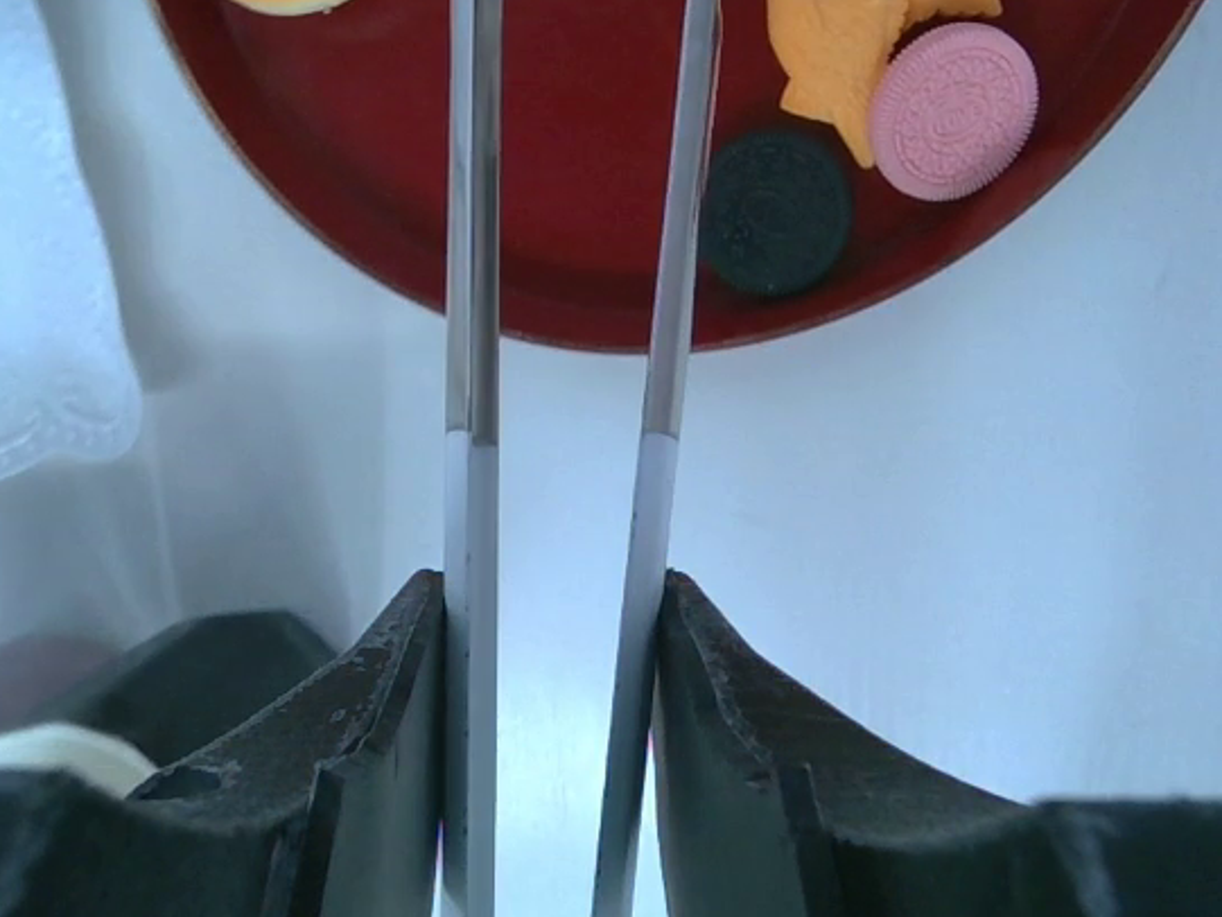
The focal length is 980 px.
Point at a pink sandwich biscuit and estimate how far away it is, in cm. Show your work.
Position in the image: (954, 105)
Endpoints: (898, 57), (1007, 165)
Span in the image = √((1007 − 898)² + (165 − 57)²) = 153 px
Real span ≈ 4.1 cm
Distance from the camera = focal length × real span / span in the image = 980 × 4.1 / 153 = 26.3 cm
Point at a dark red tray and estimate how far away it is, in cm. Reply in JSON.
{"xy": [321, 86], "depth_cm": 30.3}
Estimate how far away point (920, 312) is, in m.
0.288
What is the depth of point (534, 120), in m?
0.294
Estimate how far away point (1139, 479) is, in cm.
28.7
